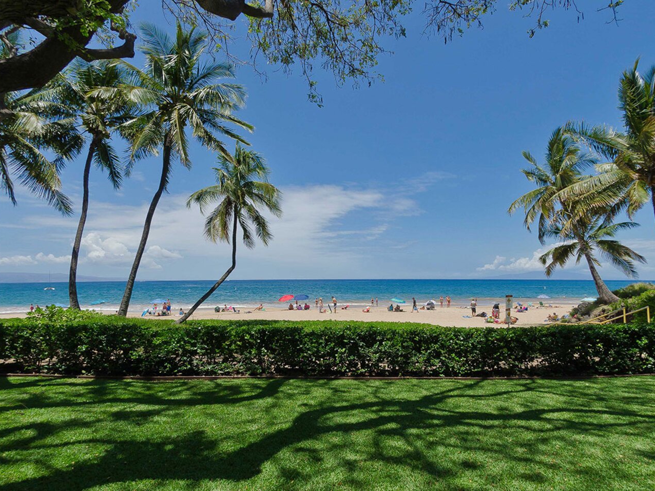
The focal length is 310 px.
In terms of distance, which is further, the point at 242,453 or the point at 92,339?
the point at 92,339

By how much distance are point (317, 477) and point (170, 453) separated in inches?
70.1

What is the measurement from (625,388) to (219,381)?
8.04 metres

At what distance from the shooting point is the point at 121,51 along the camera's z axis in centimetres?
404

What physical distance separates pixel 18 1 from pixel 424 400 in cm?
668

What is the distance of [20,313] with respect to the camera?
37.8m

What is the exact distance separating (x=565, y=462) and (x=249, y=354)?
19.1ft

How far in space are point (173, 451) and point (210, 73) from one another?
1328 cm

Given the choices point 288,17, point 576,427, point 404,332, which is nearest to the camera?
point 576,427

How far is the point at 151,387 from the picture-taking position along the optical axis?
20.6 ft

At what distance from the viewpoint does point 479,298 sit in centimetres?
6265

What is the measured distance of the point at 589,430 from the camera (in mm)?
4027

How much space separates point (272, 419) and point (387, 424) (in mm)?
1671

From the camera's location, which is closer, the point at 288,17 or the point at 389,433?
the point at 389,433

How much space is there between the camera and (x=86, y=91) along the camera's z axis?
13713 mm

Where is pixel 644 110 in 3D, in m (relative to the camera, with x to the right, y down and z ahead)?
(13.37, -5.70, 12.59)

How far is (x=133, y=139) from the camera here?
11.8m

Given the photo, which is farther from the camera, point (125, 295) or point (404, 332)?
point (125, 295)

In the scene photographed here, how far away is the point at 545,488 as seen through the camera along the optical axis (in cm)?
289

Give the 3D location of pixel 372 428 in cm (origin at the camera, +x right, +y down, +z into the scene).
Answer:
(63, 250, 423)

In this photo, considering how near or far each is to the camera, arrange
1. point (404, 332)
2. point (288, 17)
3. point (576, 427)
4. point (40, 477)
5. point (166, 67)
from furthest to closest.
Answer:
point (166, 67) > point (404, 332) > point (288, 17) > point (576, 427) > point (40, 477)

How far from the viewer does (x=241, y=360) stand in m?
7.18

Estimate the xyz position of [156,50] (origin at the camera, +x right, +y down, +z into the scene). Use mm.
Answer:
(-6759, -7772, 12721)
